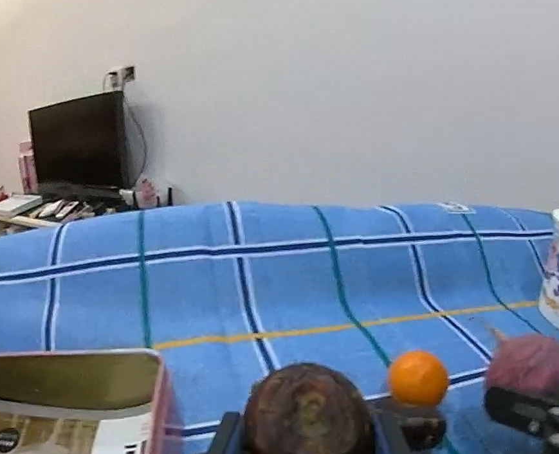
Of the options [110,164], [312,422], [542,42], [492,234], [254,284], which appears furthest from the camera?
[110,164]

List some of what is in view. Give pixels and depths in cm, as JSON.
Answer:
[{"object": "dark brown round fruit", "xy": [307, 445], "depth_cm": 9.2}, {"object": "open pink tin", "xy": [156, 400], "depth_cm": 14.9}]

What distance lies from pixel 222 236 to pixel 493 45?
1115 millimetres

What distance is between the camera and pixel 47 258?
29.0 centimetres

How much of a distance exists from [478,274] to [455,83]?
3.146ft

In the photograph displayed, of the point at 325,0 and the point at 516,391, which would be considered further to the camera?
the point at 325,0

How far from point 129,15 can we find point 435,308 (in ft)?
5.97

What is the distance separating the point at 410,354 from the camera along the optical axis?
20.4 cm

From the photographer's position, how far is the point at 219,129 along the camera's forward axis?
1.50m

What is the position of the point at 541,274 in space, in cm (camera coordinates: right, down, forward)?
(27.6, 3.6, 34.8)

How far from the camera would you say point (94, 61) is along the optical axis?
66.66 inches

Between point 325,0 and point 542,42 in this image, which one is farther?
point 325,0

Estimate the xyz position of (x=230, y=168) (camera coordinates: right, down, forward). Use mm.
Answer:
(-191, -233, 1529)

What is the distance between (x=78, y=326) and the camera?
25.7 centimetres

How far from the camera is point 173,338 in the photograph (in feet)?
0.86

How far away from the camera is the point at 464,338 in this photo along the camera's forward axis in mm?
268

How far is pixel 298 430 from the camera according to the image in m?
0.09

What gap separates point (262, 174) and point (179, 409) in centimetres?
130.8
